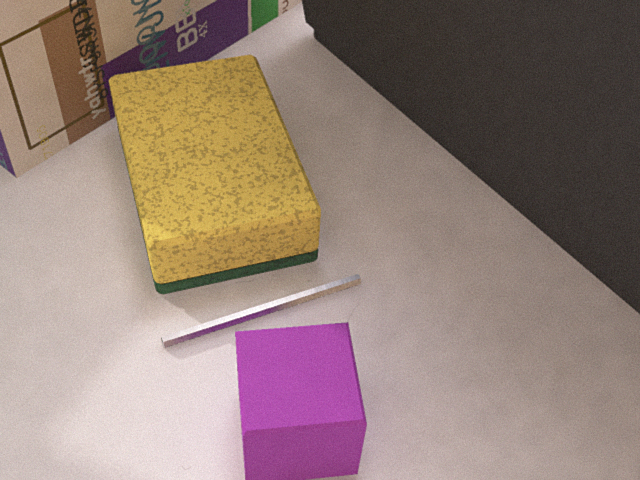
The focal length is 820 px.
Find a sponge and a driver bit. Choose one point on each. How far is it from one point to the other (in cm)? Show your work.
Sponge: at (213, 173), depth ≈ 32.0 cm
Driver bit: at (259, 311), depth ≈ 31.1 cm
Difference in the image plane ≈ 5.6 cm
Depth difference = 32.0 - 31.1 = 0.9 cm
Total distance = √(difference in the image plane² + depth difference²) = √(5.6² + 0.9²) = 5.7 cm
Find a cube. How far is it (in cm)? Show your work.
Pixel: (299, 402)
Edge pixels: (240, 407), (361, 398)
Size in the image = √((361 - 240)² + (407 - 398)²) = 121 px
Physical size ≈ 3.7 cm
Depth = focal length × physical size / size in the image = 820 × 3.7 / 121 = 25.1 cm
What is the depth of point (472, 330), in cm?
31.5
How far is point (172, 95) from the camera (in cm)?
34.9
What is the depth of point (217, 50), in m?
0.416
